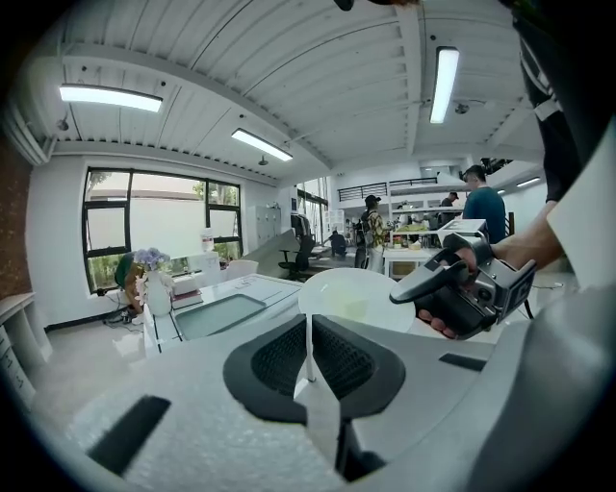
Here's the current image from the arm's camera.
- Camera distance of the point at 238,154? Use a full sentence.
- Measured from the camera, the point at 238,154 is 8.7 feet away.
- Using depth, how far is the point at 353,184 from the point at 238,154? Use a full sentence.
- The direct distance between the point at 353,184 and the point at 238,154 works out to 16.4 feet.
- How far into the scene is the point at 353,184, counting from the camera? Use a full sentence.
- From the viewpoint of this photo, the point at 353,184 is 20.0 feet away.
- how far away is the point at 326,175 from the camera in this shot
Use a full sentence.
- The estimated depth of the point at 326,175 from the camera is 11.8 feet.
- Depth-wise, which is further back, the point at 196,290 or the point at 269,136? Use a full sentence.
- Given the point at 196,290 and the point at 269,136, the farther one from the lens is the point at 269,136.
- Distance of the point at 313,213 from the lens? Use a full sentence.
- From the look of it, the point at 313,213 is 18.4 feet from the camera.
